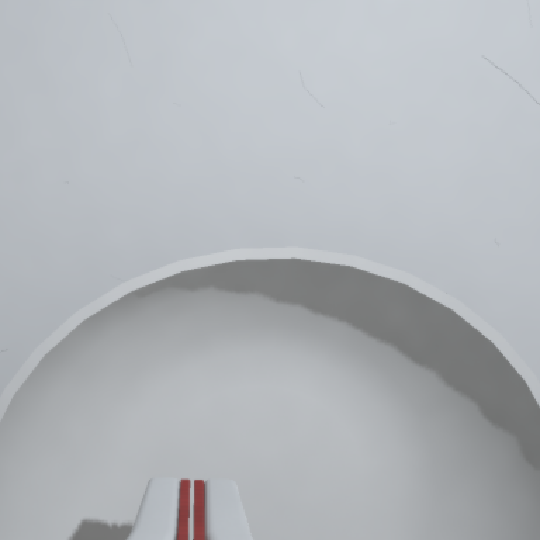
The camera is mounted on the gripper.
1. Sideways distance, fingertips to point column 452, row 231, in cm?
Right 8.2cm
2. Measure how far point column 7, row 518 is from the gripper's fingertips. (in cm)
7.4cm
3. Relative to the TCP, is point column 483, row 51 off to the right? Write 1 for yes and 0 for no.
1
4. What's the approach-axis offset to point column 483, row 51 from the fingertips, in cm?
6.0cm
